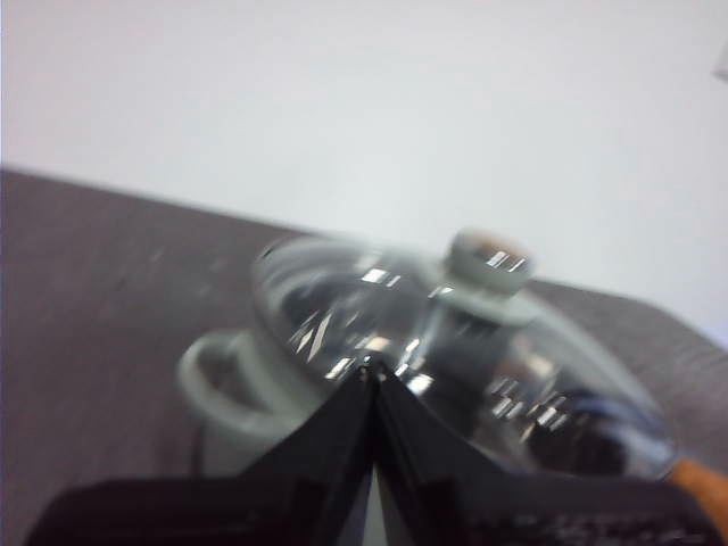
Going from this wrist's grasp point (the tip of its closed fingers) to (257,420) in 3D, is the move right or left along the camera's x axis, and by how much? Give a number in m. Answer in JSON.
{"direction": "left", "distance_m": 0.046}

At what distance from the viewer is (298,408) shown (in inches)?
8.17

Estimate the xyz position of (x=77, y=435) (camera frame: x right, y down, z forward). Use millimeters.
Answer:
(-179, 98, 316)

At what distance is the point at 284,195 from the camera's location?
799mm

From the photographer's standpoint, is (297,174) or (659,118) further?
(659,118)

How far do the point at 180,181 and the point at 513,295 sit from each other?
60.4 centimetres

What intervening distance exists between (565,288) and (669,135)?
338 mm

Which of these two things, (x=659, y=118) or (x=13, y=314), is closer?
(x=13, y=314)

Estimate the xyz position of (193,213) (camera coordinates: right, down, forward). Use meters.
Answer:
(-0.246, -0.083, 0.715)

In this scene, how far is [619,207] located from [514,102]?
1.102 feet

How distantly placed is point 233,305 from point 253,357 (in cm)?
30.1

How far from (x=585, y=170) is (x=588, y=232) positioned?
13.4cm

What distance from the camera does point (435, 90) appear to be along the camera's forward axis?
794mm

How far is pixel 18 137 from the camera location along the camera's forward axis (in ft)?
2.162

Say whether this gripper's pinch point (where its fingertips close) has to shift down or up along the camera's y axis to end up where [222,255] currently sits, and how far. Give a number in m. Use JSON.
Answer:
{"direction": "up", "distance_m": 0.049}

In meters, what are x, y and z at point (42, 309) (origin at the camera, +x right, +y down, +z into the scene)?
(-0.263, 0.029, 0.414)

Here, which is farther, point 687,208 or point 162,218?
point 687,208

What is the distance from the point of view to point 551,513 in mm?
53

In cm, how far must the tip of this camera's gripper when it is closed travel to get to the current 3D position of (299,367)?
9.7

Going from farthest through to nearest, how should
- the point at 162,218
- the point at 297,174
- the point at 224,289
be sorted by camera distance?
1. the point at 297,174
2. the point at 162,218
3. the point at 224,289

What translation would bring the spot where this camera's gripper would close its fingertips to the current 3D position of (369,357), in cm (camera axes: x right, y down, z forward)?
(-0.2, 2.4, 17.7)

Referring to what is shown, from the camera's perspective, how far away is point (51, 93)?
64.9 centimetres

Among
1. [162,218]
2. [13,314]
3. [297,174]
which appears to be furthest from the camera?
[297,174]

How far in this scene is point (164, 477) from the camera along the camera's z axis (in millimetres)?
308

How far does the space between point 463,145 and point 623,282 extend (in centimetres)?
51.9

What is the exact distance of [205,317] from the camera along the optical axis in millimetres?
484

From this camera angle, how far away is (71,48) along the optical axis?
0.635 m
